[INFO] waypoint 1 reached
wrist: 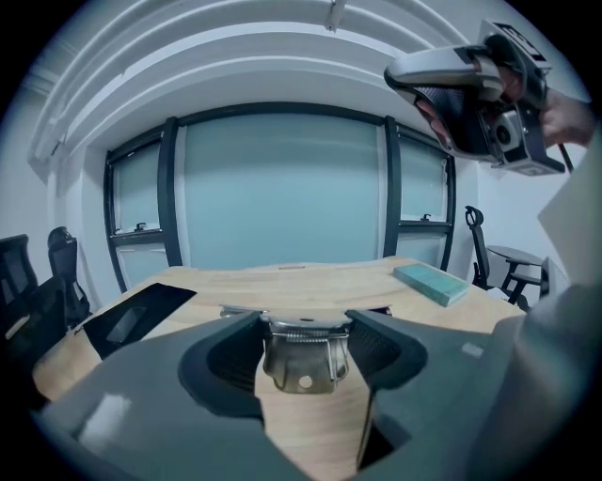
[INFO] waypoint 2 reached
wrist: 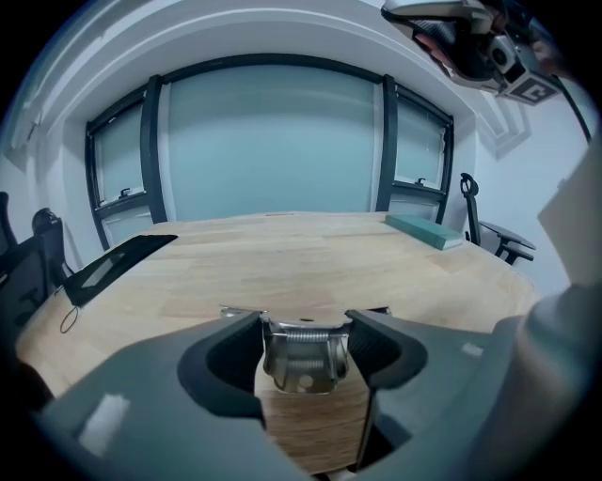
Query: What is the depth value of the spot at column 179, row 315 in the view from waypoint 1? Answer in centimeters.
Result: 28
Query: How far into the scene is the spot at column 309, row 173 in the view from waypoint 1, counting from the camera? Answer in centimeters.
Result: 91
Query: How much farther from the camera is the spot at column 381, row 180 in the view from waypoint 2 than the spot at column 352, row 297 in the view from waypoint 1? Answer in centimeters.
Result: 53
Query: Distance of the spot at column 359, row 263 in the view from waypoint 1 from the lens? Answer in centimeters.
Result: 68
